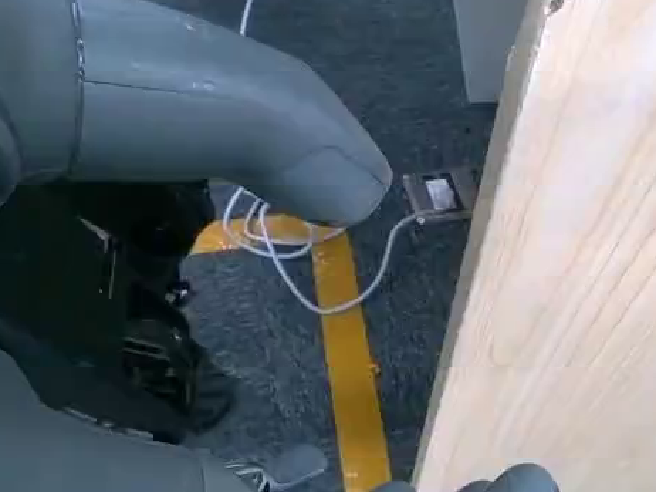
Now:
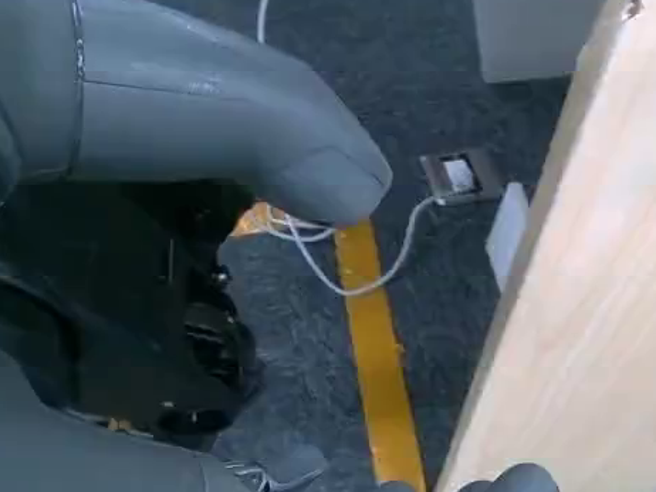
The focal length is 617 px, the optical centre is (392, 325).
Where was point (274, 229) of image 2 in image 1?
[250, 245]
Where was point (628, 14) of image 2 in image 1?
[550, 9]
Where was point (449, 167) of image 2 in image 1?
[430, 186]
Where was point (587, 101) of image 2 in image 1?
[517, 104]
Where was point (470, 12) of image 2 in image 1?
[456, 34]
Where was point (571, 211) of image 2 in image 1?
[512, 222]
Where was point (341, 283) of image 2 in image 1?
[317, 301]
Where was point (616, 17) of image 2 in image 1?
[541, 13]
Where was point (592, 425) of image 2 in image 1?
[560, 450]
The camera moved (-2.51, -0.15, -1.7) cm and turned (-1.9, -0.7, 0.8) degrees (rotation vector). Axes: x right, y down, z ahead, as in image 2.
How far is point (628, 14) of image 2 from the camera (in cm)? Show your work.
Same point in image 1: (550, 9)
Lens distortion: small
Without the rotation = (550, 9) rotated by (1.9, 0.7, -0.8) degrees = (556, -21)
Disparity in x = 556 - 628 = -72 px
Pixels from centre = 556 - 392 = 164 px
Depth = (focal length * move right - pixels from centre * move ahead) / disparity = (617 * (-2.51) - 164 * (-1.7)) / (-72) = (-1548.67 - (-278.8)) / (-72) = -1269.87 / (-72) = 17.6 cm
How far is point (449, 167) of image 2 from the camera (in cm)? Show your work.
Same point in image 1: (430, 186)
Lens distortion: small
Without the rotation = (430, 186) rotated by (1.9, 0.7, -0.8) degrees = (436, 164)
Disparity in x = 436 - 449 = -13 px
Pixels from centre = 436 - 392 = 44 px
Depth = (focal length * move right - pixels from centre * move ahead) / disparity = (617 * (-2.51) - 44 * (-1.7)) / (-13) = (-1548.67 - (-74.8)) / (-13) = -1473.87 / (-13) = 113.4 cm
